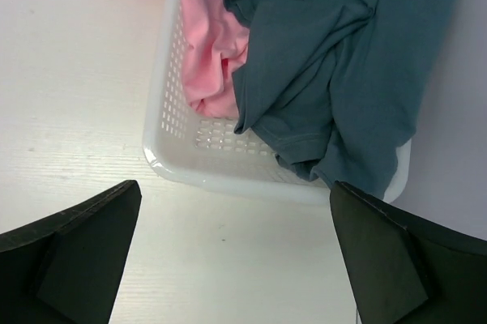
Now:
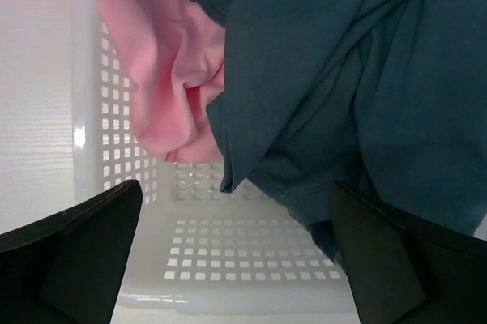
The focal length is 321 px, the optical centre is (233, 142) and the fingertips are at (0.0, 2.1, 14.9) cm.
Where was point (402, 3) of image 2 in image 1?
[363, 26]
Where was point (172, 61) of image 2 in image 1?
[213, 41]
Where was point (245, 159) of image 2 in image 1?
[254, 108]
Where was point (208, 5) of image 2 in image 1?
[239, 14]
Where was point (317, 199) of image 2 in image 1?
[300, 146]
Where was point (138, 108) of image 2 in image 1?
[189, 63]
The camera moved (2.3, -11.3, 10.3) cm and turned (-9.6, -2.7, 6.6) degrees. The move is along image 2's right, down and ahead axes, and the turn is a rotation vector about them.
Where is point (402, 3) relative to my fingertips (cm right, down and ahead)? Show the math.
In image 1: (363, 26)
Lens distortion: small
With the camera's turn undone = (363, 26) rotated by (9.6, 2.7, -6.6) degrees = (374, -60)
Shift in y = -60 - 3 = -63 px
Pixels from centre = -60 - 142 = -202 px
Depth = (focal length * move down - pixels from centre * move ahead) / shift = (321 * (-11.3) - (-202) * 10.3) / (-63) = (-3627.3 - (-2080.6)) / (-63) = -1546.7 / (-63) = 24.6 cm
Right of the camera ~ 13.1 cm
Down from the camera ~ -10.8 cm
From the fingertips = (right, down, depth) - fingertips = (13.1, -10.8, 24.6) - (0.0, 2.1, 14.9) = (13.1, -12.9, 9.7) cm
Between the fingers? no
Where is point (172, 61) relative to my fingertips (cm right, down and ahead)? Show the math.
In image 1: (213, 41)
Lens distortion: small
With the camera's turn undone = (213, 41) rotated by (9.6, 2.7, -6.6) degrees = (212, -19)
Shift in y = -19 - 61 = -80 px
Pixels from centre = -19 - 142 = -161 px
Depth = (focal length * move down - pixels from centre * move ahead) / shift = (321 * (-11.3) - (-161) * 10.3) / (-80) = (-3627.3 - (-1658.3)) / (-80) = -1969 / (-80) = 24.6 cm
Right of the camera = (x - centre x) * depth / focal length = (172 - 233) * 24.6 / 321 = -4.7 cm
Down from the camera = (y - centre y) * depth / focal length = (61 - 142) * 24.6 / 321 = -6.2 cm
From the fingertips = (right, down, depth) - fingertips = (-4.7, -6.2, 24.6) - (0.0, 2.1, 14.9) = (-4.7, -8.3, 9.7) cm
Between the fingers? no
